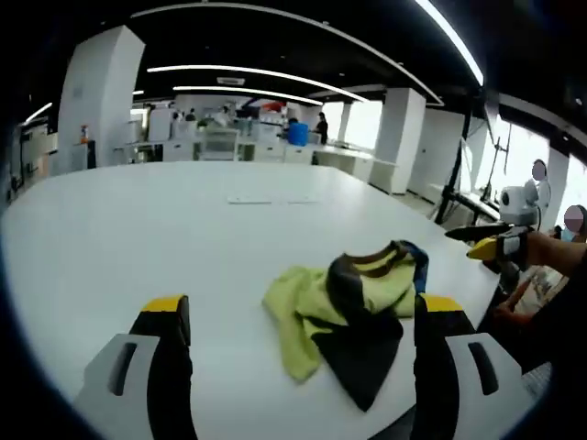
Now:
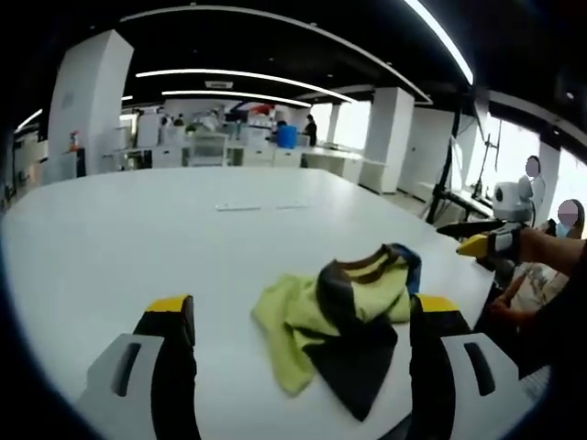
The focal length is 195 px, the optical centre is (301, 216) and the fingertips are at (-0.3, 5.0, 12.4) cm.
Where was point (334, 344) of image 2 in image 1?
[341, 333]
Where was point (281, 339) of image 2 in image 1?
[290, 328]
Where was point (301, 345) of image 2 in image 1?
[310, 333]
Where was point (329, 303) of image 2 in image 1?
[338, 295]
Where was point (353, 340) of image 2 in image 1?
[361, 330]
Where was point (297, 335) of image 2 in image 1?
[307, 324]
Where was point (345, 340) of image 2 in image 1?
[352, 330]
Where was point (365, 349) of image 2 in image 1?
[372, 342]
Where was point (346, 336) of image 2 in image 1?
[353, 326]
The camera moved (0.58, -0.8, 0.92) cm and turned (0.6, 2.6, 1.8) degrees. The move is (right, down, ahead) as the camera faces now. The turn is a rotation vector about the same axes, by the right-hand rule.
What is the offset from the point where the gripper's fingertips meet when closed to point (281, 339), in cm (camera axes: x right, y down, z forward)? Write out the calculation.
Same point in image 1: (290, 328)
Lens distortion: too large to triangulate
Estimated depth: about 18.9 cm
Right of the camera: about -2.3 cm
Down from the camera: about 14.1 cm
From the fingertips = (right, down, depth) - fingertips = (-2.3, 14.1, 18.9) - (-0.3, 5.0, 12.4) = (-2.0, 9.1, 6.5) cm
If I closed now, would that point be between the fingertips? no
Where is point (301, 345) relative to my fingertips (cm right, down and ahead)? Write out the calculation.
Same point in image 1: (310, 333)
Lens distortion: too large to triangulate
Estimated depth: about 18.9 cm
Right of the camera: about 0.0 cm
Down from the camera: about 14.9 cm
From the fingertips = (right, down, depth) - fingertips = (0.0, 14.9, 18.9) - (-0.3, 5.0, 12.4) = (0.3, 9.9, 6.5) cm
If I closed now, would that point be between the fingertips? no
